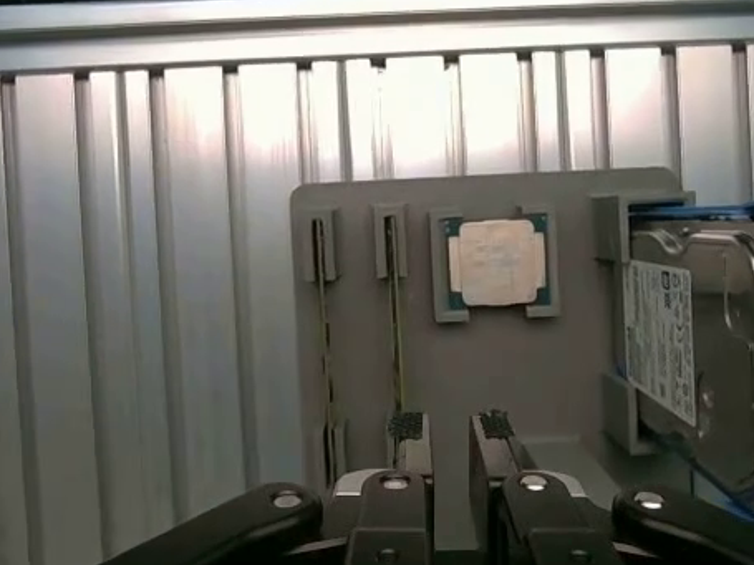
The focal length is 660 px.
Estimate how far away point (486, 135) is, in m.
0.35
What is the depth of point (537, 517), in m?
0.09
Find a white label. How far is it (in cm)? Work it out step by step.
Pixel: (658, 292)
Opposite edges: (656, 265), (661, 405)
Apparent size = sqrt((661 - 656)**2 + (405 - 265)**2) = 140 px
True size ~ 6.2 cm
Depth = focal length * true size / apparent size = 660 * 6.2 / 140 = 29.2 cm
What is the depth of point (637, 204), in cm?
31.1
